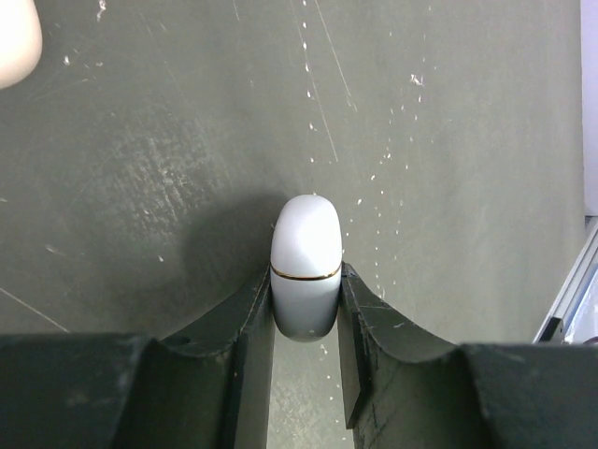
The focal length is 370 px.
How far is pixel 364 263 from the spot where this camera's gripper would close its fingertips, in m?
0.055

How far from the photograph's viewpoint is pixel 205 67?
0.126 meters

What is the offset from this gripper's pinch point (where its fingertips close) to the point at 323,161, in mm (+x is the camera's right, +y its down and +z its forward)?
(8, -48, 18)

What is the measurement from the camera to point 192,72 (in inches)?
4.86

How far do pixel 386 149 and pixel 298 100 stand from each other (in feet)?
0.209

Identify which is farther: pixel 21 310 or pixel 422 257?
pixel 422 257

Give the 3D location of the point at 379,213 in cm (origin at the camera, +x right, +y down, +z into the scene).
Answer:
(4.1, -0.6, 19.8)

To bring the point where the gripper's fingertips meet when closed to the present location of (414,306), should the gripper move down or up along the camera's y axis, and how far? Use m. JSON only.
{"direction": "down", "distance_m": 0.032}

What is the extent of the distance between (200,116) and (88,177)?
1.64 inches

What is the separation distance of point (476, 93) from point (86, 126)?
0.247 metres

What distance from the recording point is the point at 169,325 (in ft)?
0.418

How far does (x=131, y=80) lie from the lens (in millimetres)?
111

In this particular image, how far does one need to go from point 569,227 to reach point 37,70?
0.533 m

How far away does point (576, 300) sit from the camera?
487mm

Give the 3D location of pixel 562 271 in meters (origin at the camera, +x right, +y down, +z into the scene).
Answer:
(0.318, 0.057, 0.445)

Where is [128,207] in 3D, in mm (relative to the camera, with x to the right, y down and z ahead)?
(-55, -6, 115)

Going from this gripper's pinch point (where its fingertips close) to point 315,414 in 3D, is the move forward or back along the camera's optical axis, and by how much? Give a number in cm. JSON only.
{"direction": "forward", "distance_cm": 3.2}

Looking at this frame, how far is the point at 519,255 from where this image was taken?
13.46 inches

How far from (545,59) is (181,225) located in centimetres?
37.3

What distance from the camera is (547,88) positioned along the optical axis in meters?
0.347

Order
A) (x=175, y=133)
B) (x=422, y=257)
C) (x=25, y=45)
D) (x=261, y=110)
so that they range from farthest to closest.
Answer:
1. (x=422, y=257)
2. (x=261, y=110)
3. (x=175, y=133)
4. (x=25, y=45)

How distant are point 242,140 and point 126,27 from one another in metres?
0.051

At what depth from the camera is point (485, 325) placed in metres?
0.308

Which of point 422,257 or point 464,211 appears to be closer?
point 422,257

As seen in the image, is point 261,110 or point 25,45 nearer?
point 25,45

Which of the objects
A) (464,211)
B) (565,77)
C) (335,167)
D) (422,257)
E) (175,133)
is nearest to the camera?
(175,133)

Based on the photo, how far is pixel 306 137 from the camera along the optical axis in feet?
0.522
